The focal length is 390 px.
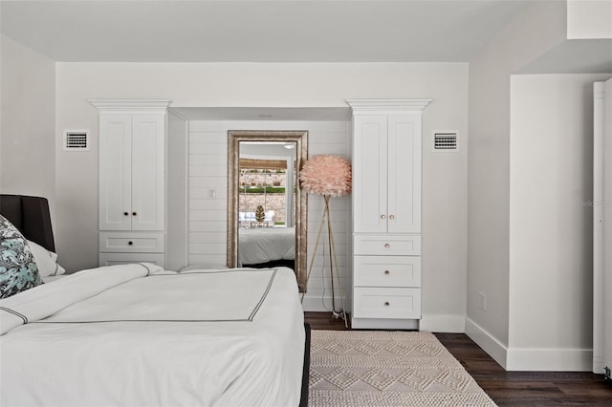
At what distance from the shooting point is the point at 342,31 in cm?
308

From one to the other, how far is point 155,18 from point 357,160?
2.04 m

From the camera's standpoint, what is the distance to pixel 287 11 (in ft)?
9.14

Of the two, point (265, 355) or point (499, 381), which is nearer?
point (265, 355)

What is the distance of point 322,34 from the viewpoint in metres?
3.15

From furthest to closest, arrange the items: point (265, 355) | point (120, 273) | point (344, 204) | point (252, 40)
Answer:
1. point (344, 204)
2. point (252, 40)
3. point (120, 273)
4. point (265, 355)

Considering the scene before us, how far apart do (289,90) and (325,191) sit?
3.42 feet

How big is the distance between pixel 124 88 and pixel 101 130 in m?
0.47

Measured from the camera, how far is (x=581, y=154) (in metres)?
2.83

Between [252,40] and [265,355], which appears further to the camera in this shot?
[252,40]

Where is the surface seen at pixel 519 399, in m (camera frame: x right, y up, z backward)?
(1.31, -1.21, -2.42)

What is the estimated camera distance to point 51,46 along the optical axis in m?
3.44

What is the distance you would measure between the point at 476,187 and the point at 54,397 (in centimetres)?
334

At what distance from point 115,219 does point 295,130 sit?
2.05 metres

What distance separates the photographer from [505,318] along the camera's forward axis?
2.93 metres

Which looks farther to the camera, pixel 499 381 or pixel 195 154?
pixel 195 154

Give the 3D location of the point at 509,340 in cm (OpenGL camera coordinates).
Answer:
(149, -100, -288)

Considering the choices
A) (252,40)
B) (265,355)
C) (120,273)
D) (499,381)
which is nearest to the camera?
(265,355)

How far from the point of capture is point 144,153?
3.74 meters

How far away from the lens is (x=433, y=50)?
11.4 ft

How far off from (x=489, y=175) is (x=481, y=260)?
0.74m

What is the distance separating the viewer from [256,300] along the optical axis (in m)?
1.84

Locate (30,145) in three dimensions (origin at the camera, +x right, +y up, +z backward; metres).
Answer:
(-2.47, 0.52, -3.52)
